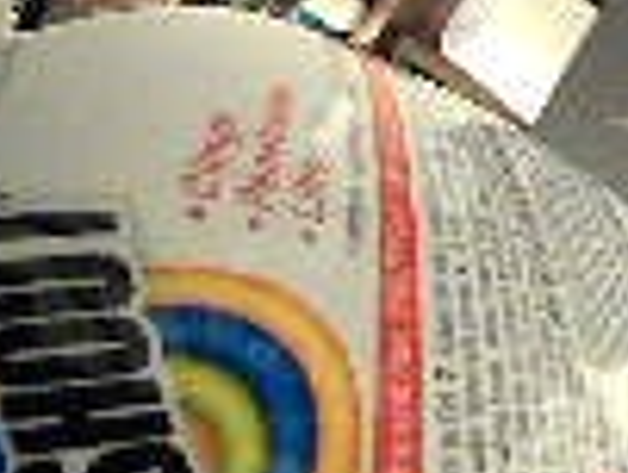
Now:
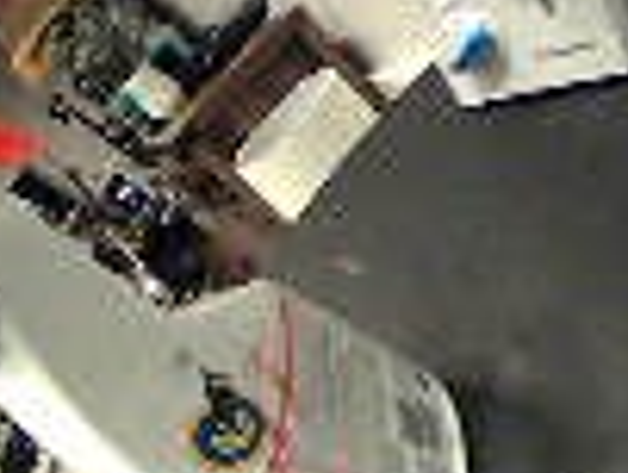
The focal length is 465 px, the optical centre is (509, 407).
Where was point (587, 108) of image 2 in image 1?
out of view
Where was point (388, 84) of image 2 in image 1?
out of view
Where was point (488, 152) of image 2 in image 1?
out of view
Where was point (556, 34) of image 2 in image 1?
out of view
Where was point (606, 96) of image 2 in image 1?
out of view
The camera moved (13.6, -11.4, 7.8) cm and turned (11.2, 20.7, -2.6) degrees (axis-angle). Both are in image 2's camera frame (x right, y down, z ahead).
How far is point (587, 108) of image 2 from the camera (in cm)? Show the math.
Same point in image 1: out of view, so can't triangulate
Estimated depth ≈ 31.1 cm
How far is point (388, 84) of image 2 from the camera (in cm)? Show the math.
Same point in image 1: out of view, so can't triangulate
Estimated depth ≈ 100.5 cm
